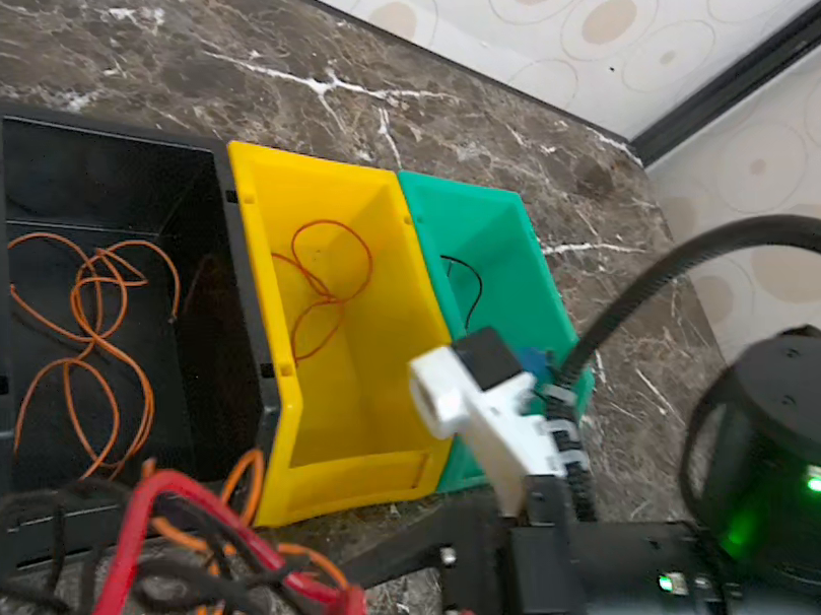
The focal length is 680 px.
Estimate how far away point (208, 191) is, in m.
0.35
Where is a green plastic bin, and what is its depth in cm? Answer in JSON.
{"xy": [469, 220], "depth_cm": 49.4}
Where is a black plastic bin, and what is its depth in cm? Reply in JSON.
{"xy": [104, 183], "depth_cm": 35.2}
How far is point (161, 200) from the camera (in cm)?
37.8
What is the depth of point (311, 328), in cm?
43.8
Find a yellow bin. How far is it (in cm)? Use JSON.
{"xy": [367, 432], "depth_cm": 42.3}
